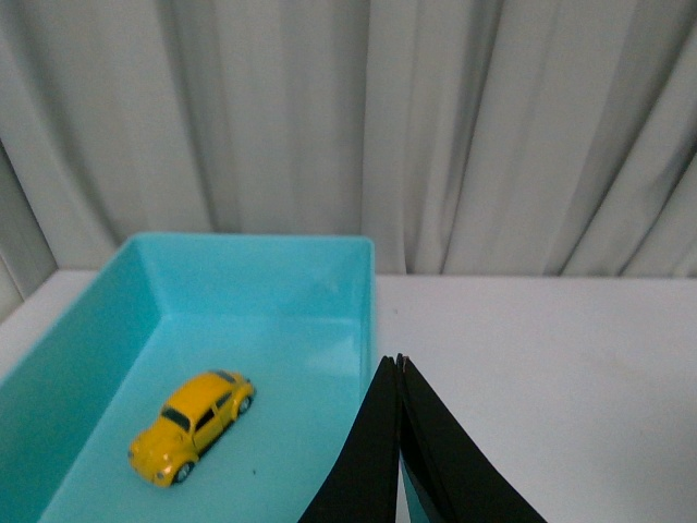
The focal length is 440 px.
### What's the actual width across the yellow beetle toy?
roughly 4.7 cm

### Report the depth value at the yellow beetle toy.
roughly 31.3 cm

